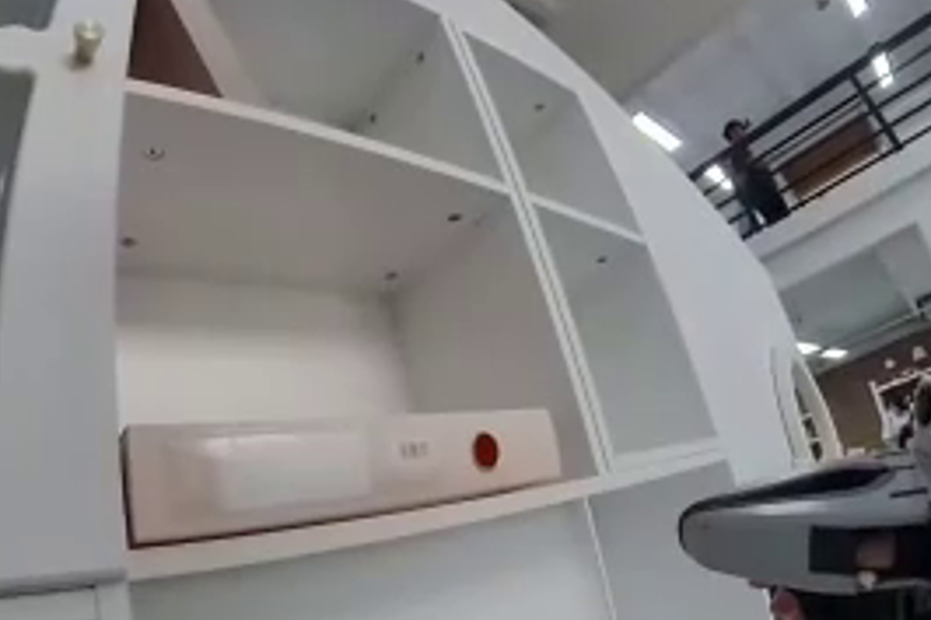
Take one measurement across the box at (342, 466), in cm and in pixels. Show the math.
True size ≈ 5.5 cm
Edges: (341, 423), (345, 521)
Size in pixels = sqrt((345 - 341)^2 + (521 - 423)^2) = 98 px
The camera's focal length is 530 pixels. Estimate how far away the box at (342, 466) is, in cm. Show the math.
Depth = focal length * true size / size in pixels = 530 * 5.5 / 98 = 29.7 cm
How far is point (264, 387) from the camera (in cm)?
54.0
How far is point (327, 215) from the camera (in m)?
0.49
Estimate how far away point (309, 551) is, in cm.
27.3
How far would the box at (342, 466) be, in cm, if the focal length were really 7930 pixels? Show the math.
Depth = focal length * true size / size in pixels = 7930 * 5.5 / 98 = 445.1 cm
